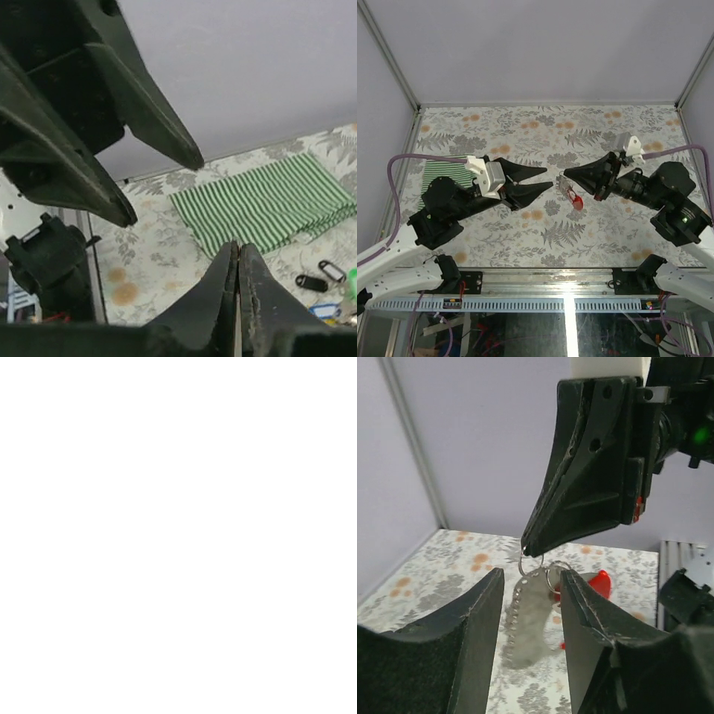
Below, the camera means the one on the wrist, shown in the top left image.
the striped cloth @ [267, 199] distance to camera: 74.1 centimetres.
